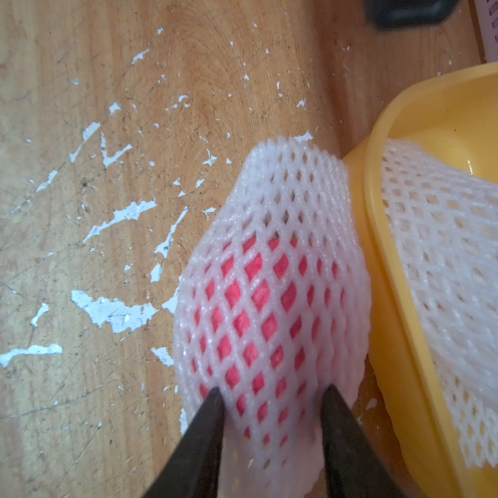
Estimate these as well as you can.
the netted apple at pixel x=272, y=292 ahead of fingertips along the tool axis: 0.7 cm
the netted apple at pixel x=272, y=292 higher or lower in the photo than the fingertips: higher
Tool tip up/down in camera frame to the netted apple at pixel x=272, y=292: up
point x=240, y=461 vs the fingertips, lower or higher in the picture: lower
